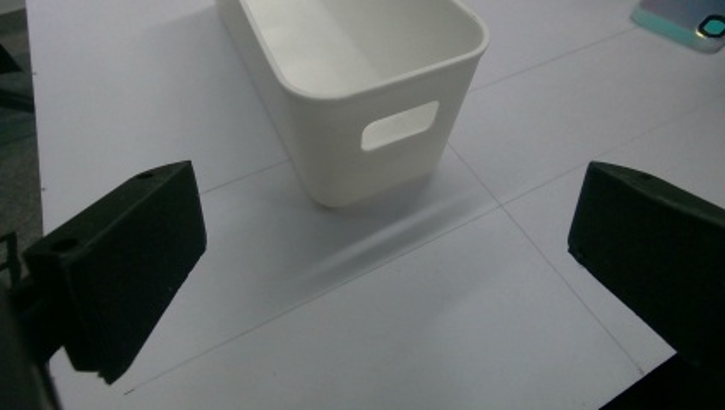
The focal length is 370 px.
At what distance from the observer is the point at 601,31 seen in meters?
0.32

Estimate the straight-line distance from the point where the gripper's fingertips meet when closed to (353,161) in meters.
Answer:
0.08

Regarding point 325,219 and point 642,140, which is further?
point 642,140

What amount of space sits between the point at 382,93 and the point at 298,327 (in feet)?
0.40

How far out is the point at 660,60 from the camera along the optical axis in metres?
0.30

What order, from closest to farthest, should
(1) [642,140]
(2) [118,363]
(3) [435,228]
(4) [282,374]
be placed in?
(2) [118,363], (4) [282,374], (3) [435,228], (1) [642,140]

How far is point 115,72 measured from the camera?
11.38 inches

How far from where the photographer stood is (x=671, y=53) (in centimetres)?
30.7

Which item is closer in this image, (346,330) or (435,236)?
(346,330)

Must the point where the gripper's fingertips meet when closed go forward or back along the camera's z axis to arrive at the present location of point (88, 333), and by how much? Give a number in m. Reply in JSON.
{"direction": "back", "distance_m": 0.050}

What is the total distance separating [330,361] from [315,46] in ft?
0.80

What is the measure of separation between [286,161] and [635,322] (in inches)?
8.60

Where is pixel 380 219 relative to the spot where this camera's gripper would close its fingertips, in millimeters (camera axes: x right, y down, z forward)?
(6, 13, 115)

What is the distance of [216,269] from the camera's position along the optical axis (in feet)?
0.67

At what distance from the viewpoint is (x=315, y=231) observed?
0.22 meters

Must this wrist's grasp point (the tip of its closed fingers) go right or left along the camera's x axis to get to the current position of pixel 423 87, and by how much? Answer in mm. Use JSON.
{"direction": "right", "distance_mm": 21}

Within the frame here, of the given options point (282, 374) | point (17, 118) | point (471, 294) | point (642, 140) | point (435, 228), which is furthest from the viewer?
point (17, 118)

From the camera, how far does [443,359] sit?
0.18 m

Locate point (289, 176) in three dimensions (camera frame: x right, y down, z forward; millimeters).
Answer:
(-47, -18, 238)

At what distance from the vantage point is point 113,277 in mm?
61

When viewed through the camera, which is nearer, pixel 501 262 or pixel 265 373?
pixel 265 373

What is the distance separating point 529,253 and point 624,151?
114 mm

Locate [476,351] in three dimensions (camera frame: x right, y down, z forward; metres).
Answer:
(0.056, 0.072, 0.183)

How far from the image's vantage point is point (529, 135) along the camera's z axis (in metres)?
0.26

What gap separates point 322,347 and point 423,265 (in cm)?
6.9

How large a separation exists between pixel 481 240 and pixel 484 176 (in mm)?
46

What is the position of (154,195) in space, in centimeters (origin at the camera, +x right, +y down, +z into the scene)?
(-4.1, -0.2, 7.2)
